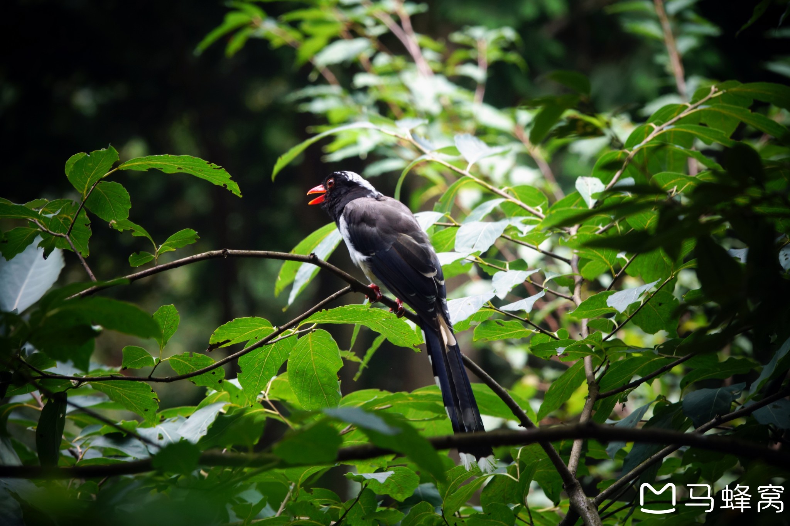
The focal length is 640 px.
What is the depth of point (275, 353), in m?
0.657
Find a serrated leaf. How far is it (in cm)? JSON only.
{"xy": [369, 321], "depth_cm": 64.6}
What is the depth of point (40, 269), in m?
0.697
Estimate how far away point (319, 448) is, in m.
0.401
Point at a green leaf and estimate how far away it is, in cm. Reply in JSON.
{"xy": [186, 168], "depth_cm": 62.9}
